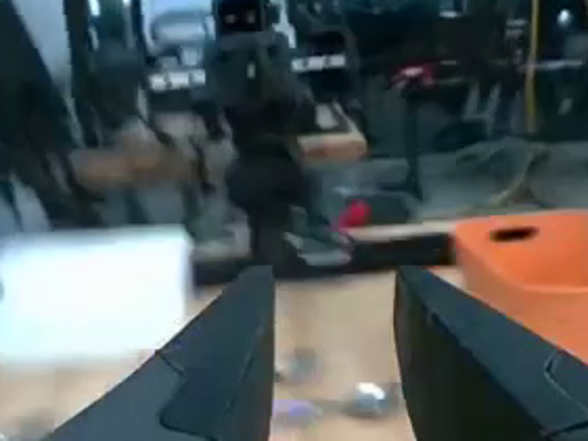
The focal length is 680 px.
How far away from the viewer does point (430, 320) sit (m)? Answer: 0.09
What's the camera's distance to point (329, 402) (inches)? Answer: 19
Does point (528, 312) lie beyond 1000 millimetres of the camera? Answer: no
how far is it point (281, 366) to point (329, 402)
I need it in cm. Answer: 7
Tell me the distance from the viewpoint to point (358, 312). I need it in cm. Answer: 62
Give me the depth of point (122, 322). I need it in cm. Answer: 61
